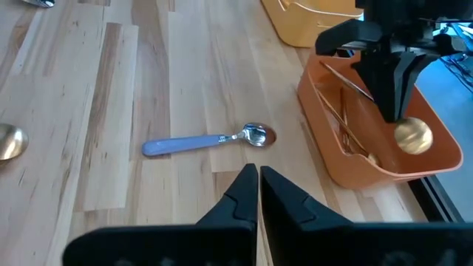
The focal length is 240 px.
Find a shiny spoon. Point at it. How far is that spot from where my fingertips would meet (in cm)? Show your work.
Where the fingertips would meet: at (264, 173), depth ≈ 10.9 cm
Shiny spoon: at (259, 134), depth ≈ 30.9 cm
Ahead = object depth − fingertip depth = 30.9 − 10.9 = 20.0 cm
Right of the fingertips ≈ 1.3 cm
Down from the fingertips ≈ -1.7 cm
Straight-line distance = √(ahead² + right² + down²) = √(20.0² + 1.3² + (-1.7)²) = 20.1 cm
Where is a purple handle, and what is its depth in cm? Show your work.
Pixel: (158, 147)
Edge pixels: (141, 149), (219, 138)
Size in the image = √((219 − 141)² + (149 − 138)²) = 79 px
Real size ≈ 8.7 cm
Distance from the camera = focal length × real size / size in the image = 240 × 8.7 / 79 = 26.4 cm
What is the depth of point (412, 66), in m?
0.255
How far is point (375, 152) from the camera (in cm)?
34.1
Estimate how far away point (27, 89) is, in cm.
26.5
